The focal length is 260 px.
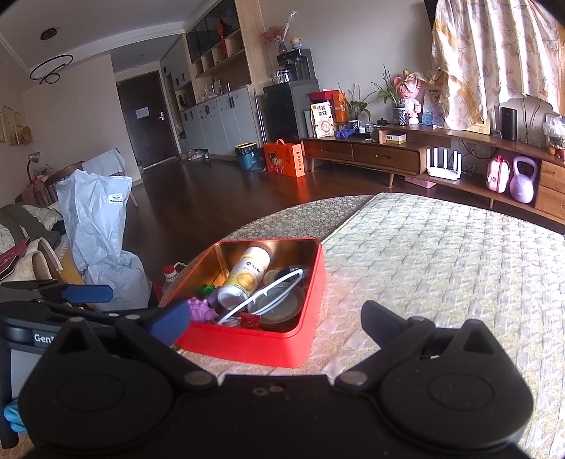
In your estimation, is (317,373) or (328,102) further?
(328,102)

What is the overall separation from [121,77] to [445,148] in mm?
5391

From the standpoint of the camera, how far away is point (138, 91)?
416.2 centimetres

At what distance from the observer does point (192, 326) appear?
0.924 ft

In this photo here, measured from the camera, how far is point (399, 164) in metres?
1.665

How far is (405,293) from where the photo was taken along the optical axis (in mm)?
335

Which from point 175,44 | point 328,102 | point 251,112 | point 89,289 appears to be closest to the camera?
point 89,289

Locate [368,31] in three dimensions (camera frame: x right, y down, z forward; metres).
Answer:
(0.737, -1.699, 1.532)

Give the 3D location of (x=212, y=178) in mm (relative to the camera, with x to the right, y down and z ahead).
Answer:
(-774, -745, 3027)

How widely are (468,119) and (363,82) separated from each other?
983 millimetres

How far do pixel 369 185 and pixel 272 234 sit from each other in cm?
163.1

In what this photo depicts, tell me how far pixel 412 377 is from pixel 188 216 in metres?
2.265

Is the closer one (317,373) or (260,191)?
(317,373)

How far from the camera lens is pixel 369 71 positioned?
1763mm

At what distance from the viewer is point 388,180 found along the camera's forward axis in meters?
1.842

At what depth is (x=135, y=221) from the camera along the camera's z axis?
2.349 m

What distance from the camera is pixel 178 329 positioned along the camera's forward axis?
0.104 meters

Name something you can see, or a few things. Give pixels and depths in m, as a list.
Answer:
- tall grey plastic bag [102, 243]: 0.792 m
